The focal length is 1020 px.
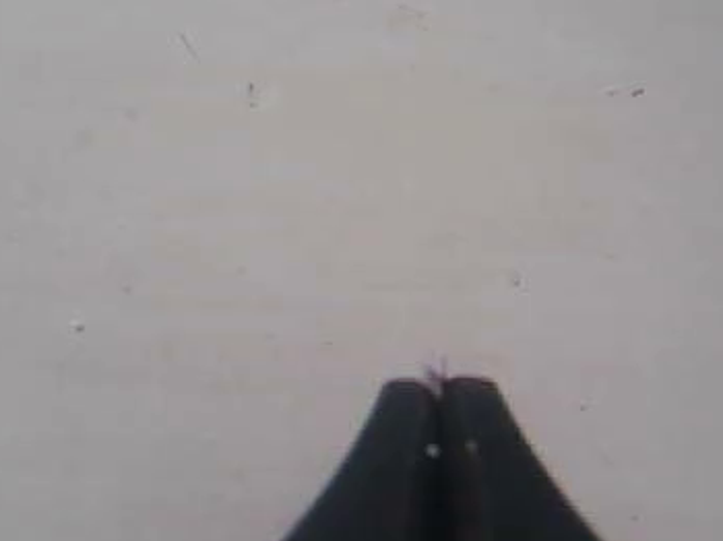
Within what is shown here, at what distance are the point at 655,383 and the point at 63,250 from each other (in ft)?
0.764

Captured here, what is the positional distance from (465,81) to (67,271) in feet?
0.724

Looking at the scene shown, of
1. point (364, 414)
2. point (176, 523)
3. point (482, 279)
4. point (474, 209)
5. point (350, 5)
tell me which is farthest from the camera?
point (350, 5)

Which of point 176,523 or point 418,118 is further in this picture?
point 418,118

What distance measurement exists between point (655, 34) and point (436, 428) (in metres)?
0.501

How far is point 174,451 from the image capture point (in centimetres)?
33.9

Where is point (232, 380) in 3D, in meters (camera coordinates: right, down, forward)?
(-0.044, 0.038, 0.362)

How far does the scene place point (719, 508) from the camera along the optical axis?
0.320 meters

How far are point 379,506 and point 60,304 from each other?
1.058 ft

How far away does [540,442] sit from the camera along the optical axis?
0.340 metres

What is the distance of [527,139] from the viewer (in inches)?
18.67

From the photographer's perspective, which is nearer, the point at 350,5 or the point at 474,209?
the point at 474,209

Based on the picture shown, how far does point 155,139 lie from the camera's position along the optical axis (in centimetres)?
47.2

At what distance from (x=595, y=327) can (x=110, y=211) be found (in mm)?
204

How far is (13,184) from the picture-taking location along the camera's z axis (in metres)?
0.446

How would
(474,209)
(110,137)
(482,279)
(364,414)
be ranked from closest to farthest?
1. (364,414)
2. (482,279)
3. (474,209)
4. (110,137)

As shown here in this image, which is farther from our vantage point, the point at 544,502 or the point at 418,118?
the point at 418,118

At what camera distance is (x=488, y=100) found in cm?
50.1

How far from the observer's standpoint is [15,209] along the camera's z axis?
1.419 feet

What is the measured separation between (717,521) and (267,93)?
0.293 meters

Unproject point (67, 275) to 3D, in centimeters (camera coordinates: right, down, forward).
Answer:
(-11.2, 0.1, 40.2)

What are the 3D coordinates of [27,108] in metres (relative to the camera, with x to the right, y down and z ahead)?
(-0.156, -0.077, 0.490)

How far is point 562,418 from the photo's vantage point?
0.348m
